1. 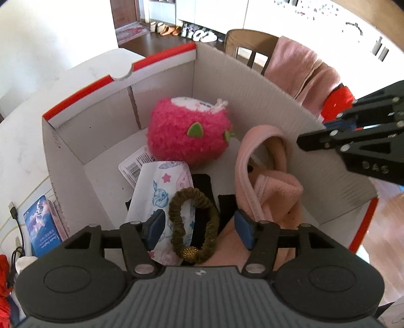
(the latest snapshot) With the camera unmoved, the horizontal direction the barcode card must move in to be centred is right.
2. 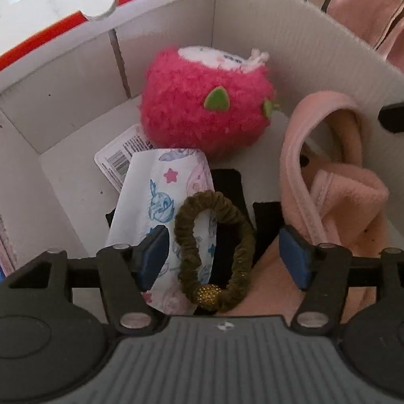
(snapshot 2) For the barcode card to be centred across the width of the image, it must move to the right.
